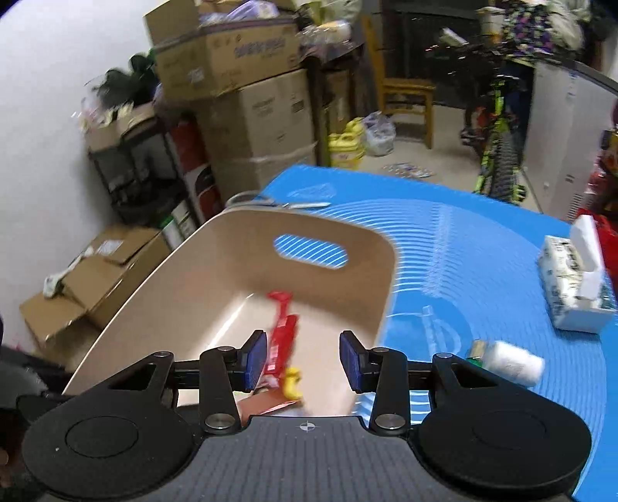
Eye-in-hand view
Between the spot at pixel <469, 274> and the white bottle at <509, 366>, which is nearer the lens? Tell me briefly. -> The white bottle at <509, 366> is in front.
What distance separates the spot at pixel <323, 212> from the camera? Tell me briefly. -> 48.7 centimetres, roughly.
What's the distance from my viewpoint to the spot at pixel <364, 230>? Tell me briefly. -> Estimated at 25.5 centimetres.
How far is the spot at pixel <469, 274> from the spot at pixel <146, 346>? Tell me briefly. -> ~40.0 centimetres
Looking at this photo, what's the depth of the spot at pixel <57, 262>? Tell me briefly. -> The spot at pixel <57, 262> sits about 87.2 centimetres away.
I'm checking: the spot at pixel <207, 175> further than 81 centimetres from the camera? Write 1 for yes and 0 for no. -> 1
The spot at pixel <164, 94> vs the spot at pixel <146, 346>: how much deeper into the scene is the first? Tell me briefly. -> Looks like 52.3 centimetres.
